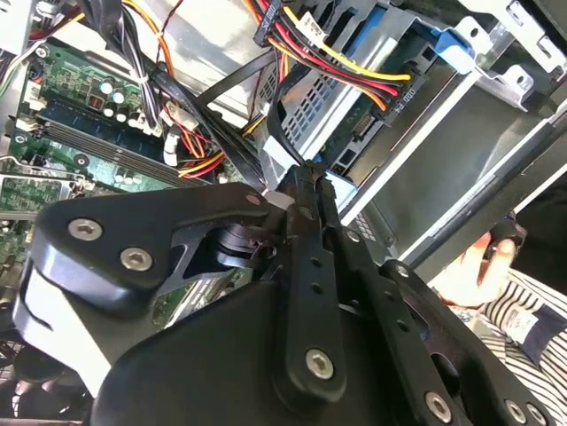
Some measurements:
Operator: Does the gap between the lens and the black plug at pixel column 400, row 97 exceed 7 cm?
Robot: Yep.
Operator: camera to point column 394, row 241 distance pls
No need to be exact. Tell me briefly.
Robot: About 24 cm from the camera.
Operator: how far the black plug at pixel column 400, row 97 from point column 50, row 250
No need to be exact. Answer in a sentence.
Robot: The distance is about 13 cm.
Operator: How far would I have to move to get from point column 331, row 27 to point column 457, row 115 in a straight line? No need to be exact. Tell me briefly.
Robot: About 10 cm, straight-line.
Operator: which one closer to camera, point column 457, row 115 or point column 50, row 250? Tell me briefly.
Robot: Going with point column 50, row 250.
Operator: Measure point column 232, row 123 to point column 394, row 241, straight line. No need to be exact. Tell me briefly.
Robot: Approximately 16 cm.
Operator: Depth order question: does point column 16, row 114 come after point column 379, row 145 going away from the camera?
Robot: Yep.
